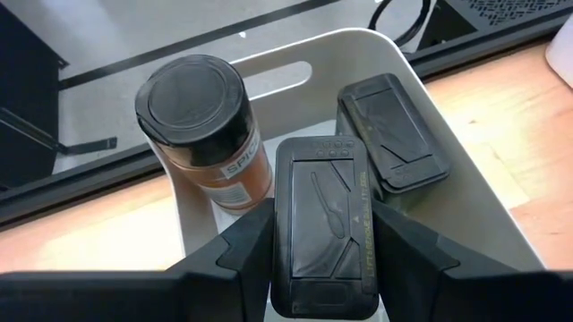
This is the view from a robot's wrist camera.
**What's the camera depth reading for the dark-lidded jar @ (201,130)?
A. 0.11 m B. 0.21 m**
A. 0.11 m

**How much distance separates the camera from the dark tin @ (323,219)?
A. 0.09 m B. 0.06 m**
A. 0.09 m

**how far away is the bin @ (466,179) from the dark tin @ (323,219)
A. 0.08 m B. 0.04 m**
A. 0.08 m

**What is the distance between the camera and the bin @ (466,179)?
A. 0.13 m B. 0.06 m C. 0.27 m**
A. 0.13 m

**What distance separates point (274,35) from the camera?
A. 2.00 m B. 2.83 m C. 0.99 m D. 1.41 m**
D. 1.41 m

